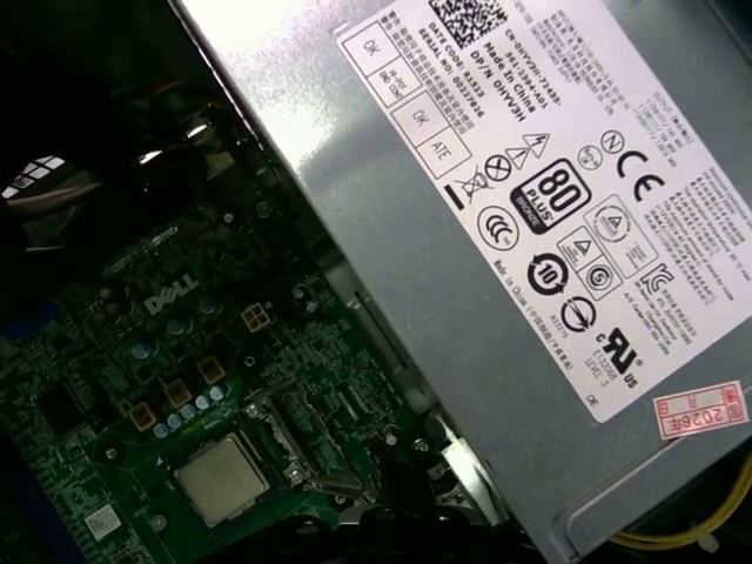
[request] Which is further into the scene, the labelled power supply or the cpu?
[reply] the cpu
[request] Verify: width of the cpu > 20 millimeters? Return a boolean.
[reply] true
